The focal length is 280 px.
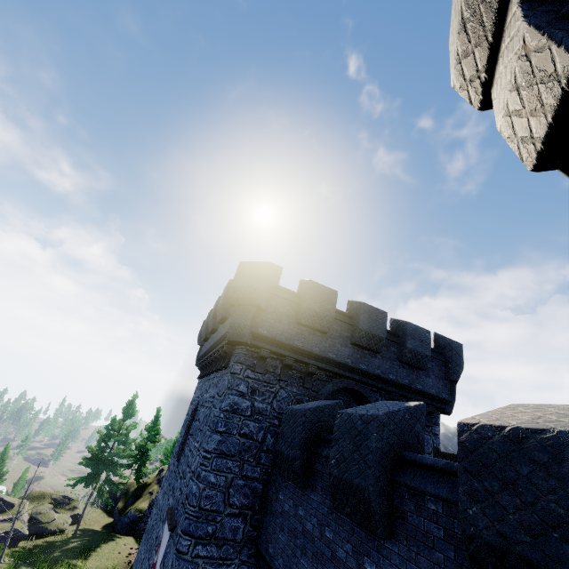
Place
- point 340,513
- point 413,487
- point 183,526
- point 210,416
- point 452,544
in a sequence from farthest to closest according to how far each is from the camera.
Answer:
point 210,416, point 183,526, point 340,513, point 413,487, point 452,544

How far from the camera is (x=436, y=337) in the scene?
46.3ft

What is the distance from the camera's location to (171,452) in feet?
169

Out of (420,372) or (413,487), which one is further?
(420,372)

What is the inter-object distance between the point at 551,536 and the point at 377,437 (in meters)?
2.65

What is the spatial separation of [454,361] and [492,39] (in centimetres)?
1349

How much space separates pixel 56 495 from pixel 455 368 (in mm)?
42554

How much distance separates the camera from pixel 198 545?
317 inches

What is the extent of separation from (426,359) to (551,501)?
1056 cm

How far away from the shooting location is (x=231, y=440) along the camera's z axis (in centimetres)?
927

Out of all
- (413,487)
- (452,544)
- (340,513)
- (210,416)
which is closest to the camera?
(452,544)

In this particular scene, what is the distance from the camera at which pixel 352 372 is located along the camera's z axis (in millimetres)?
11461

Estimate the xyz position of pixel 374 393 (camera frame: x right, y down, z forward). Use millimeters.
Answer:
(3794, 4579, 11961)

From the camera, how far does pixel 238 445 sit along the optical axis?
9297mm

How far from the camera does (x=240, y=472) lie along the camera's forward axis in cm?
906

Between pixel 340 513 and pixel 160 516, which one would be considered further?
pixel 160 516

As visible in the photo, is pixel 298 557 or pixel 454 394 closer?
pixel 298 557

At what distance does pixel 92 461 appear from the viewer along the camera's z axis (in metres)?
27.7

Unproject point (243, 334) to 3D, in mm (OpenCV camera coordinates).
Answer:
(-1476, 1793, 10156)

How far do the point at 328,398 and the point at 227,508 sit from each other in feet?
17.8

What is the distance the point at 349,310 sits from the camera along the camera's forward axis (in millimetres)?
12789

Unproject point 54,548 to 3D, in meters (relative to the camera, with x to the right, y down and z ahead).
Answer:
(-18.55, 21.35, 22.97)

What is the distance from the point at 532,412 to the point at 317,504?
202 inches
